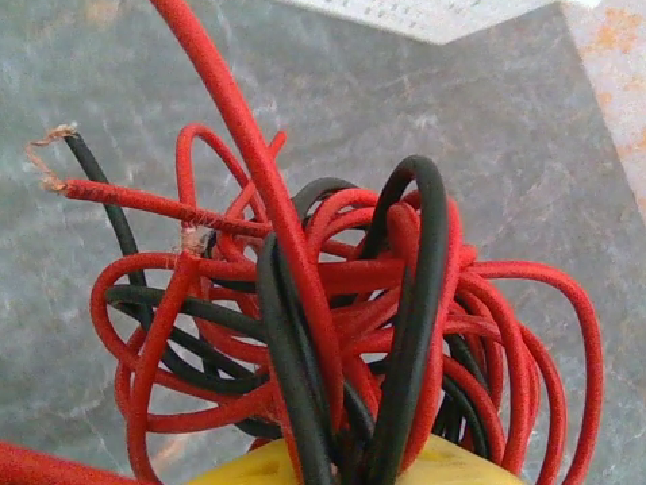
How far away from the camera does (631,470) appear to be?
37.5 centimetres

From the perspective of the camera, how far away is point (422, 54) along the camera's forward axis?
15.08 inches

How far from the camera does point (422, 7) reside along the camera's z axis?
12.46 inches

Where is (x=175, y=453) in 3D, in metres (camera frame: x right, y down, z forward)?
(-0.051, 0.073, 0.182)

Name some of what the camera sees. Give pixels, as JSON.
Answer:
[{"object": "cables", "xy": [325, 293]}]

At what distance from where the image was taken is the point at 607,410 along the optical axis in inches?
15.02

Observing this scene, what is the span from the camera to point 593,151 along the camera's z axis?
541 millimetres

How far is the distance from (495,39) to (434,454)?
0.467 metres

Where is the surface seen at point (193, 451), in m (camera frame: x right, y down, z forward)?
(-0.046, 0.074, 0.186)

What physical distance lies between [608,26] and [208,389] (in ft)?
2.383

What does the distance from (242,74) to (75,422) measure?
0.570ft

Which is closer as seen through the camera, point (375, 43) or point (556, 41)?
point (375, 43)

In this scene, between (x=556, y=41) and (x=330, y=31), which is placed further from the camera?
(x=556, y=41)

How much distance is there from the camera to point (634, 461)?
381 millimetres

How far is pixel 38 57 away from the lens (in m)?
0.203

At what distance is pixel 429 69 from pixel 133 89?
0.229 metres

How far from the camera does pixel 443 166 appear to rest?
350 millimetres

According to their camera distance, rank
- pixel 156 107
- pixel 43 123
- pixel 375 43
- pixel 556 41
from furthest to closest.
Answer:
pixel 556 41 > pixel 375 43 > pixel 156 107 > pixel 43 123
